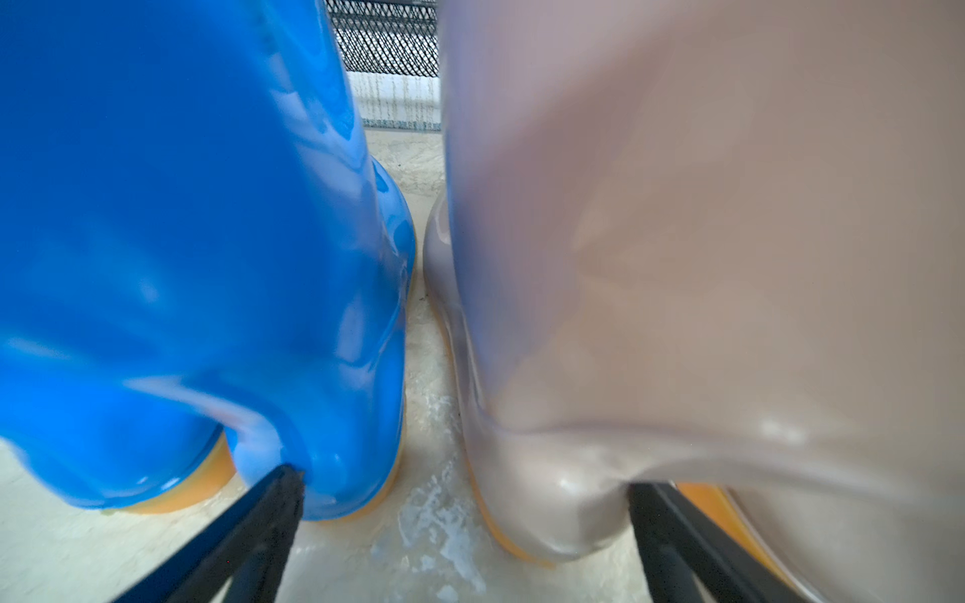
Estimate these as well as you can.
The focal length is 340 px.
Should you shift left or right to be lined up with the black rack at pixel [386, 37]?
left
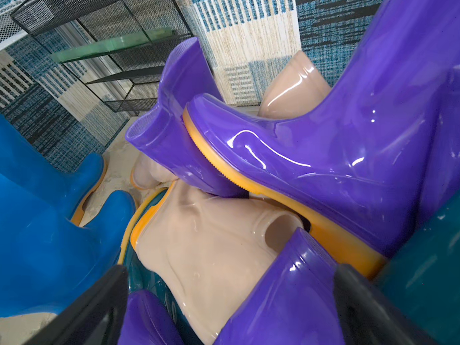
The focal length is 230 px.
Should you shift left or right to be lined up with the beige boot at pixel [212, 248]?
left
